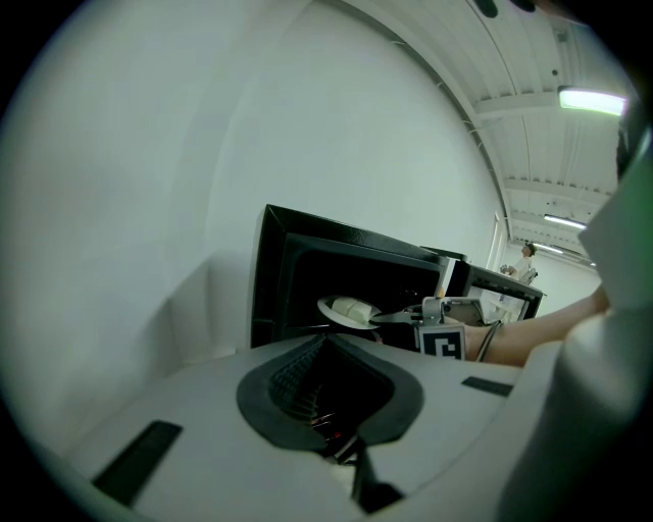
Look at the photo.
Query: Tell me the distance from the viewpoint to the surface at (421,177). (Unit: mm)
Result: 806 mm
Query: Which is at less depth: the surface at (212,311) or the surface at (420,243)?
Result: the surface at (212,311)
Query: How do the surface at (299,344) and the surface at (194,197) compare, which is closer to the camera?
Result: the surface at (299,344)
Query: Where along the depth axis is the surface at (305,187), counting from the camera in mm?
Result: 566 mm
